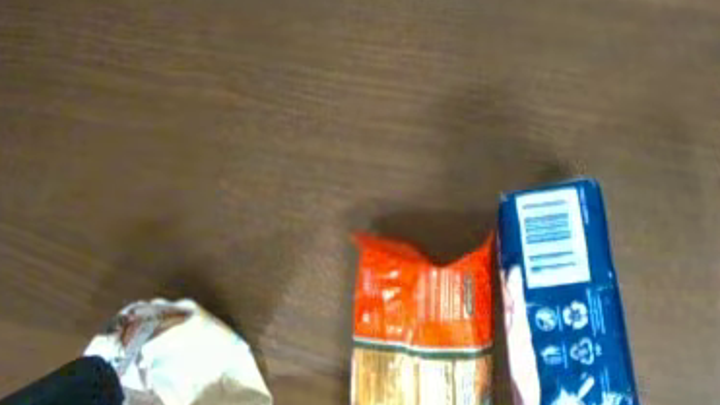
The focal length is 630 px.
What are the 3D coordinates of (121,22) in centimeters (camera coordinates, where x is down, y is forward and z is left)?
(-12.9, 47.3, 16.7)

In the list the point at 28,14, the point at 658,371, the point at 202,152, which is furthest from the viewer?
the point at 28,14

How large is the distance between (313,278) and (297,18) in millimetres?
175

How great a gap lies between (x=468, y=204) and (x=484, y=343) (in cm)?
8.9

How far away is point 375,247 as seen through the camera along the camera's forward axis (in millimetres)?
378

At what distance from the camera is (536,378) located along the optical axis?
0.978ft

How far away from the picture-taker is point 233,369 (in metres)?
0.406

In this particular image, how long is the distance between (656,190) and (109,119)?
37.0 centimetres

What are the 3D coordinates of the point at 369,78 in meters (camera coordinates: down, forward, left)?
(-0.082, 0.417, -0.007)

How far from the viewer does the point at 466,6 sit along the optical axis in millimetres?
403

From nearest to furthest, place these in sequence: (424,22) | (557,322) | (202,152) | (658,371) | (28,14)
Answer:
(557,322) < (658,371) < (424,22) < (202,152) < (28,14)

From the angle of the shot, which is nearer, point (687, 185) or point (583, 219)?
point (583, 219)

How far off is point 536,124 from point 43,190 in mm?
341

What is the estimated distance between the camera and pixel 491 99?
0.393m

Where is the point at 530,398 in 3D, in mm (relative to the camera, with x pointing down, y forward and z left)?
(95, 301, -83)

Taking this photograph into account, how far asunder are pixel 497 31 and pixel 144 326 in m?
0.277

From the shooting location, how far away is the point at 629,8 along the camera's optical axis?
37.3 centimetres

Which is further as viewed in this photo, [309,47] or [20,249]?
[20,249]

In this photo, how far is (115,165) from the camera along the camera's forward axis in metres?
0.462

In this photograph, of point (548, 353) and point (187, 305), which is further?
point (187, 305)

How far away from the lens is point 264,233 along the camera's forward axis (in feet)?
1.398

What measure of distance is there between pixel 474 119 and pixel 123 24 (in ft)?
0.859

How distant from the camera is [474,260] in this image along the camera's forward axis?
0.345m
